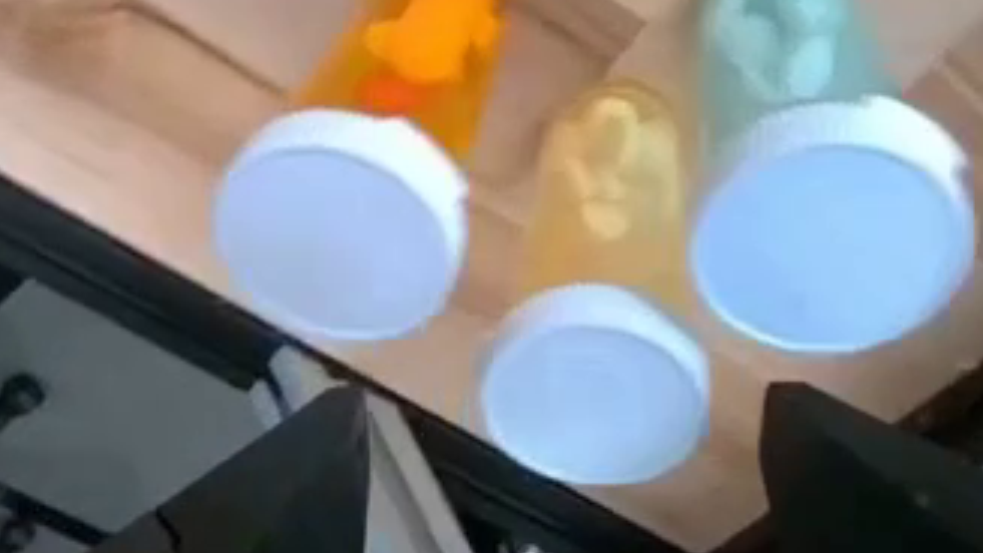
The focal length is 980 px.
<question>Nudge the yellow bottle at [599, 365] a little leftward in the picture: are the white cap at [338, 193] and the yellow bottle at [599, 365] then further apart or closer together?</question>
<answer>closer together</answer>
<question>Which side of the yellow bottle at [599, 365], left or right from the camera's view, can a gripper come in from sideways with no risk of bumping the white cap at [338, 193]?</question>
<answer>right</answer>
